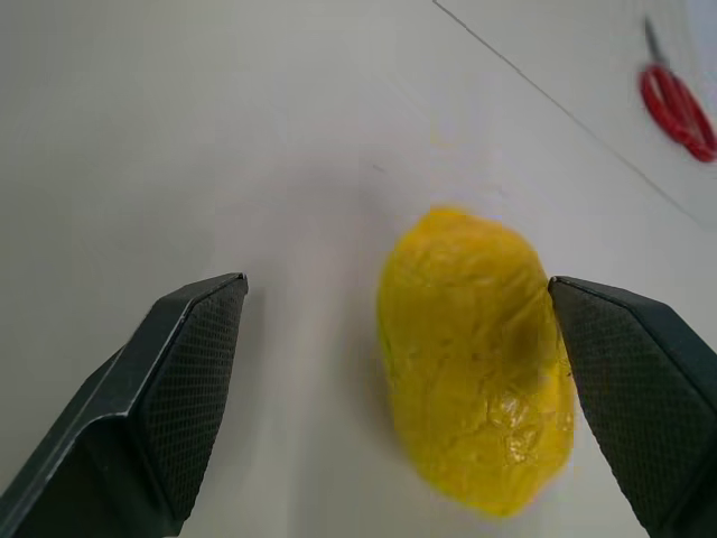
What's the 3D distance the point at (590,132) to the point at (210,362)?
28.4 cm
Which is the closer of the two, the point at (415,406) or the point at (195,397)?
the point at (195,397)
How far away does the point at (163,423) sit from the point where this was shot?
6.2 cm
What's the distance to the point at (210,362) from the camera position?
7.8 cm
